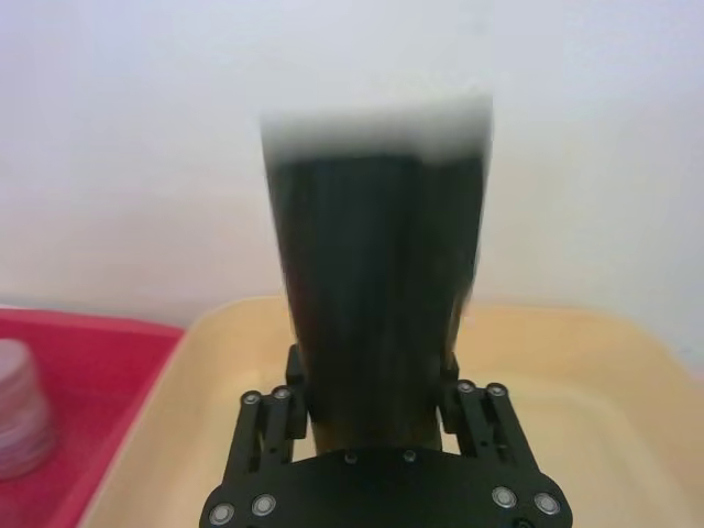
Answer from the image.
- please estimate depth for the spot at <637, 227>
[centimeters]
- Somewhere near 31.9 centimeters.
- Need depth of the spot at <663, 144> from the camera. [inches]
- Estimated at 11.3 inches.
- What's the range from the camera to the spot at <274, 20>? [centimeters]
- About 28.8 centimeters from the camera.
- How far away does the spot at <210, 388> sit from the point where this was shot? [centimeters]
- The spot at <210, 388> sits about 34.0 centimeters away.
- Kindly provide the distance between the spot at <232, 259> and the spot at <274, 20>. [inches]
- approx 7.8 inches
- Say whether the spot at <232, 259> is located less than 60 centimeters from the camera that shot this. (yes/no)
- Yes
